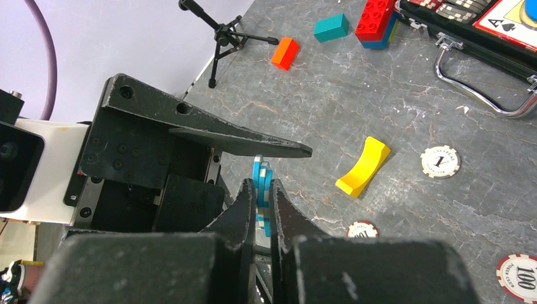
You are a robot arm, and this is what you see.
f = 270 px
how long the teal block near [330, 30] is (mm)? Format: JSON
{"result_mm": 57}

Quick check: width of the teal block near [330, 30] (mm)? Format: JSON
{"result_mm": 33}

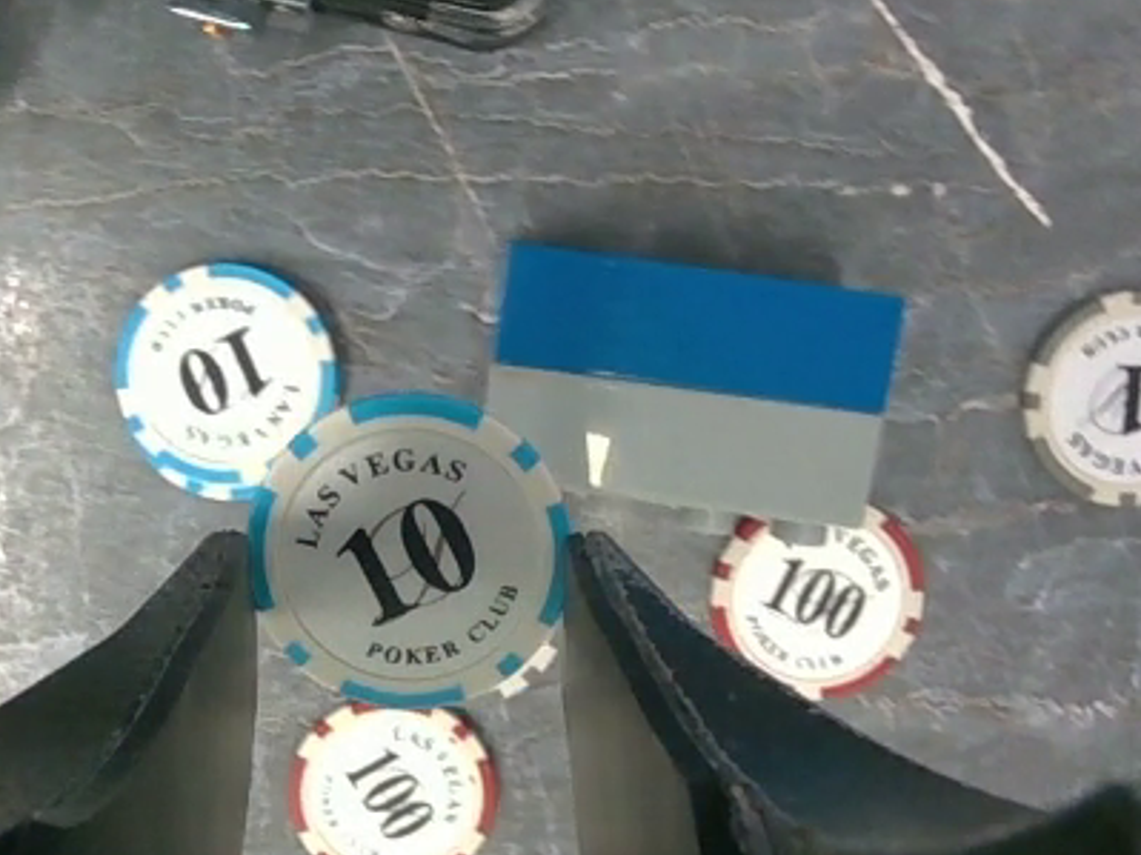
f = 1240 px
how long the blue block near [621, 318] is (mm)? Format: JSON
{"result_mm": 63}

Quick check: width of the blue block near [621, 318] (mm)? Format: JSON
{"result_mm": 19}

